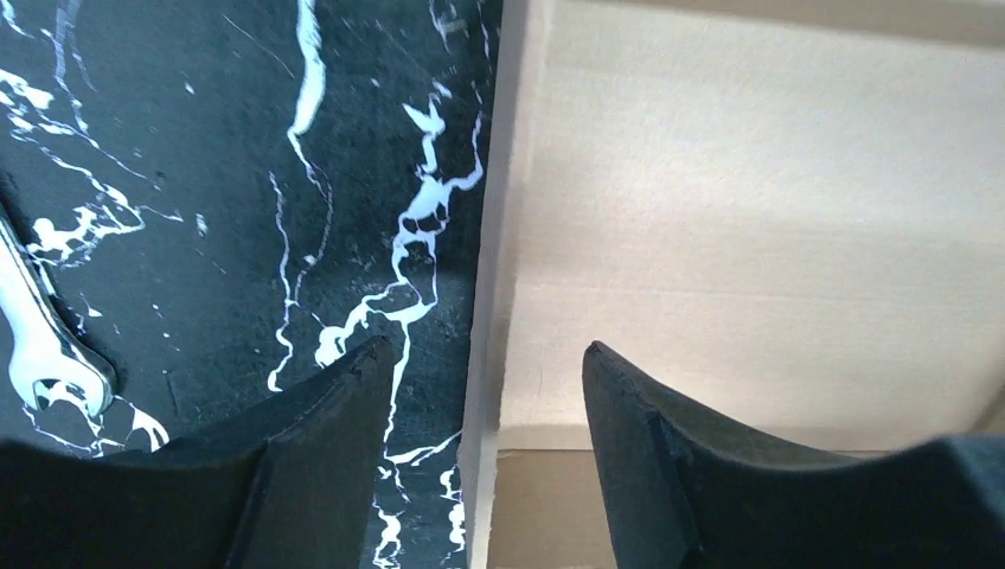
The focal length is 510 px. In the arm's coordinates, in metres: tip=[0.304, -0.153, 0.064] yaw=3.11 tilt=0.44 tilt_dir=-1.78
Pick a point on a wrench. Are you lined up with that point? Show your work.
Wrench: pixel (50, 356)
Going straight down, the gripper lands at: (477, 291)
Gap right in the picture: about -0.157 m
Gap up in the picture: about -0.023 m
Picture right, in the arm's axes = (cos(yaw), sin(yaw)) = (cos(3.11), sin(3.11)) = (-1.000, 0.032)
Picture up, in the arm's axes = (-sin(yaw), cos(yaw)) = (-0.032, -1.000)
Move = gap right * picture right + gap up * picture up = -0.157 * (-1.000, 0.032) + (-0.023) * (-0.032, -1.000) = (0.158, 0.018) m
Goal = tip + move = (0.304, -0.153) + (0.158, 0.018) = (0.462, -0.135) m
Distance to move = sqrt(0.158^2 + 0.018^2) = 0.159 m
Lined up (within 0.02 m)? 0.159 >= 0.02, so no
